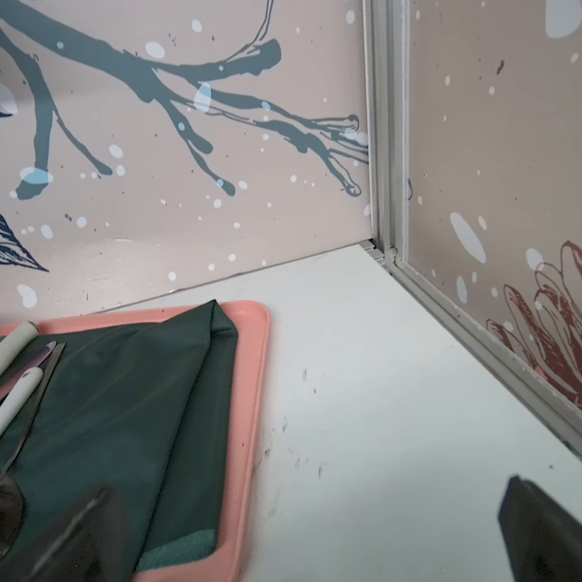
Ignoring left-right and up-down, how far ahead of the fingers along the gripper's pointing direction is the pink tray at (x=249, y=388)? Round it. around 19 cm
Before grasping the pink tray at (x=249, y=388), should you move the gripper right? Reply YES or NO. NO
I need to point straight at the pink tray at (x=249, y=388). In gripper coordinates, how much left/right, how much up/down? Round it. 5 cm left, then 14 cm down
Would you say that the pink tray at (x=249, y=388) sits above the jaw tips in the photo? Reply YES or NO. YES
